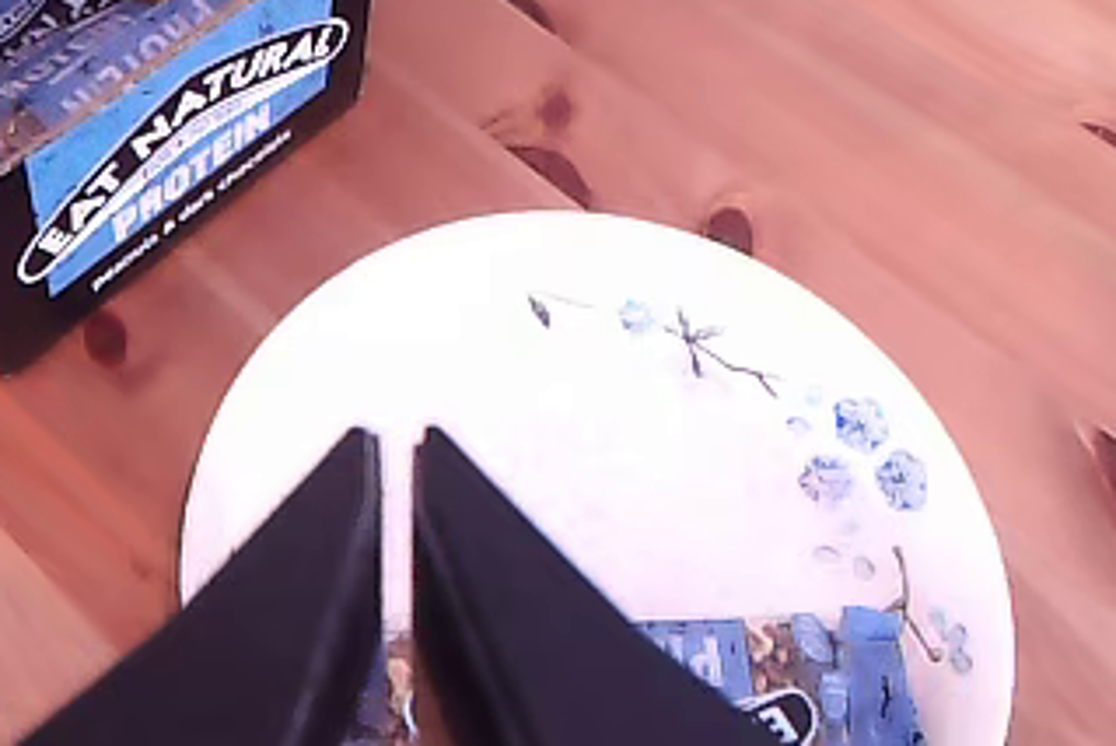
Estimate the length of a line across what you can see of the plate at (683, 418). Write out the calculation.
Actual span: about 18.8 cm
Edge pixels: (245, 364), (1002, 565)
Span in the image = sqrt((1002 - 245)^2 + (565 - 364)^2) = 783 px
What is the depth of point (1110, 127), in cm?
50.7
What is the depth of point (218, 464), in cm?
38.5
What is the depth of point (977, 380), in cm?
44.8
